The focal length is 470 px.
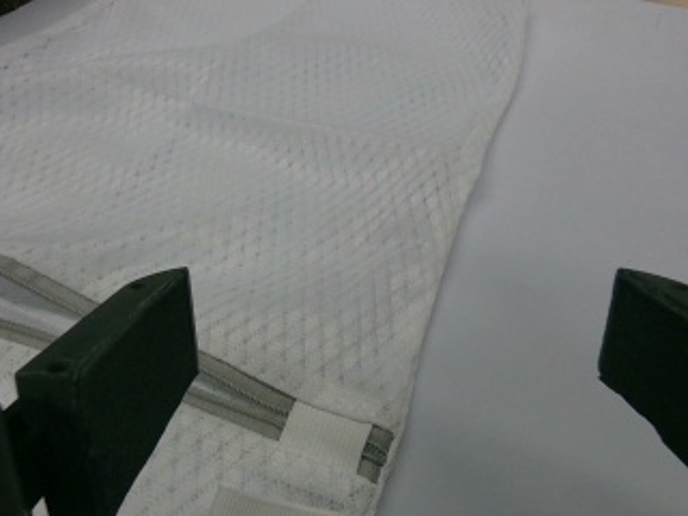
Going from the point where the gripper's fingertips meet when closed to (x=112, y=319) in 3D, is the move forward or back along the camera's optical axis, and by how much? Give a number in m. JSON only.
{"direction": "back", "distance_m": 0.038}

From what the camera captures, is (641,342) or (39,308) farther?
(39,308)

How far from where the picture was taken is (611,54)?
0.27 metres

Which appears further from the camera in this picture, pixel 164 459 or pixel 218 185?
pixel 218 185

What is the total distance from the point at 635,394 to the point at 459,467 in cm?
6.2

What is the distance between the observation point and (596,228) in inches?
7.38

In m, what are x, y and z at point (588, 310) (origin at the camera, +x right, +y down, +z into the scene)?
(0.087, 0.019, 0.163)

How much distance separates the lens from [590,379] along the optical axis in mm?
147

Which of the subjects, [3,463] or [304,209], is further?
[304,209]

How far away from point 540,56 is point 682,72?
81 mm

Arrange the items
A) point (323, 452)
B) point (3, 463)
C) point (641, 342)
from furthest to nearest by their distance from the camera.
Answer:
point (323, 452) → point (641, 342) → point (3, 463)

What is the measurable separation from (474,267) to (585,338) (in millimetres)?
45

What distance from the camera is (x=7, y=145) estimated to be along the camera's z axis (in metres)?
0.22

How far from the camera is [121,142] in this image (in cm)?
22.2

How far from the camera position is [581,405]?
0.14 m

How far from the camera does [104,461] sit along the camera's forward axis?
0.214 feet

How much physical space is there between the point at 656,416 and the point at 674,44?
0.982 ft

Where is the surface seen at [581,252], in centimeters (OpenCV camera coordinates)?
(9.3, -0.2, 17.9)

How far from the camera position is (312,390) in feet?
0.47

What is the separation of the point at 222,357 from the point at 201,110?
0.14m

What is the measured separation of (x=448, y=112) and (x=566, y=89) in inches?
2.87

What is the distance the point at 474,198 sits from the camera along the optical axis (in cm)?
19.8

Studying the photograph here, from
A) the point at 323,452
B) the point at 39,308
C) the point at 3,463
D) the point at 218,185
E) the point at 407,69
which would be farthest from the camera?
the point at 407,69

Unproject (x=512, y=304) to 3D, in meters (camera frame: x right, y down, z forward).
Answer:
(0.060, 0.016, 0.165)

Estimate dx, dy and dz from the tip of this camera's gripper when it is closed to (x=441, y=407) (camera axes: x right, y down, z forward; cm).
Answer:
(1.8, 3.9, 3.0)

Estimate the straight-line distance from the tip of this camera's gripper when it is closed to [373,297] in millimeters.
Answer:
54

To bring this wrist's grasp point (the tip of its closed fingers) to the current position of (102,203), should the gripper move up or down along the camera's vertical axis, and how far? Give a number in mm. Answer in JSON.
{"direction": "up", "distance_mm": 29}
